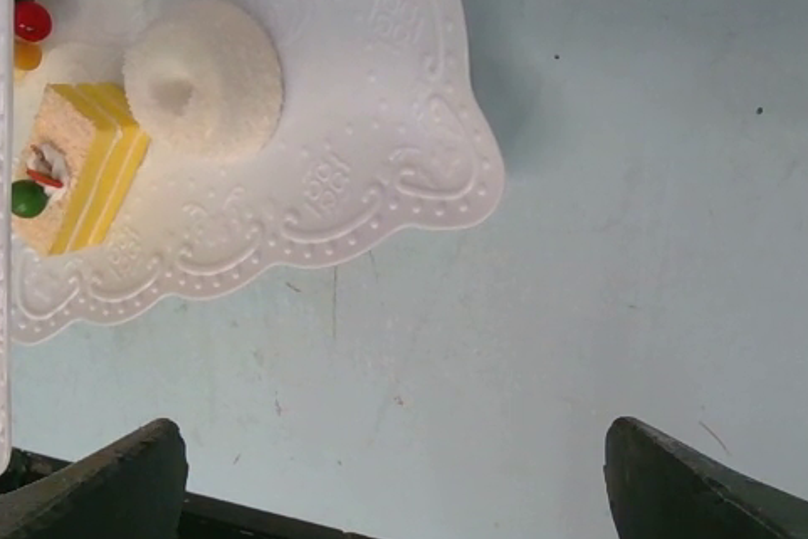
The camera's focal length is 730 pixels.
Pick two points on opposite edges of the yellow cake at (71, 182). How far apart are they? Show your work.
Actual span ≈ 7.4 cm
Endpoints: (44, 254), (110, 84)
Apparent span = √((110 - 44)² + (254 - 84)²) = 182 px
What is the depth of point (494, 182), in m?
0.232
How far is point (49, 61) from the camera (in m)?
0.291
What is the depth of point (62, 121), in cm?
26.8
